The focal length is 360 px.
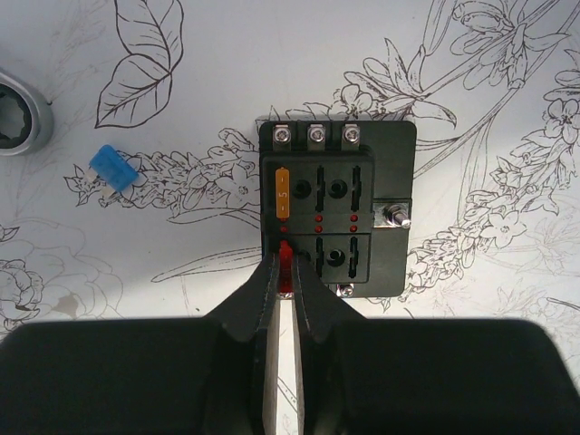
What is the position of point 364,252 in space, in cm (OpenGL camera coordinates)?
(3.3, -1.5, -15.8)

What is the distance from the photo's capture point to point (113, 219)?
16.8 cm

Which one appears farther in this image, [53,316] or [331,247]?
[53,316]

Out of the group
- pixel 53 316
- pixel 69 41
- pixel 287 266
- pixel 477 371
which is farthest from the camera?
pixel 53 316

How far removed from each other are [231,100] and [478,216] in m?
0.131

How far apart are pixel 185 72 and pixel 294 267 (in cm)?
9.8

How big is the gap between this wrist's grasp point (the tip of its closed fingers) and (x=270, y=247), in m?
0.007

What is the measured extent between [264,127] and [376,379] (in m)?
0.137

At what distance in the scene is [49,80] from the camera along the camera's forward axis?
15.2 cm

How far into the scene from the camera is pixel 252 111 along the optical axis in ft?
0.521

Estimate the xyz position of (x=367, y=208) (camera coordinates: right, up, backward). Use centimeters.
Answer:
(3.3, 0.4, -15.4)

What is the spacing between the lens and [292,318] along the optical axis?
3.16 inches

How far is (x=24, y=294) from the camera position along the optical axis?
17.5 centimetres

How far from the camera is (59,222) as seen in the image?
6.57 inches

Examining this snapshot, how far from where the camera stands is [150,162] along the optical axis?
6.39 inches

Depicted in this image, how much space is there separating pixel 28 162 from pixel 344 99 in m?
0.146

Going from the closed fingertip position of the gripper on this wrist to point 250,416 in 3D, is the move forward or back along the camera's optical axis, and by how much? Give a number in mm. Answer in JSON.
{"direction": "back", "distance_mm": 99}

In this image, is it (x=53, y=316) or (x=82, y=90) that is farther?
(x=53, y=316)

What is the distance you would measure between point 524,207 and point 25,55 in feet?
0.785

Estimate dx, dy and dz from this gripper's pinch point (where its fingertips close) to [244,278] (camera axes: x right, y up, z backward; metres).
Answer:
(-0.017, -0.012, -0.028)

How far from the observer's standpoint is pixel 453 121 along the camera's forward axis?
164 mm

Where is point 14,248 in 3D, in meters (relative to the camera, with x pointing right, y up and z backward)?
(-0.133, -0.014, -0.169)

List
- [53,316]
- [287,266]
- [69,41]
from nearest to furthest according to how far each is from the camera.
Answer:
[287,266] → [69,41] → [53,316]

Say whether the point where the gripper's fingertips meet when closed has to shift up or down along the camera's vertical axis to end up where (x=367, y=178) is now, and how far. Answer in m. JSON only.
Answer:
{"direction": "up", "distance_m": 0.035}

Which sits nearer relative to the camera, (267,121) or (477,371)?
(477,371)

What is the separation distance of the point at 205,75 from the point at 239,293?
0.103 m

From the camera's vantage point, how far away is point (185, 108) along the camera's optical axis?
0.516 feet
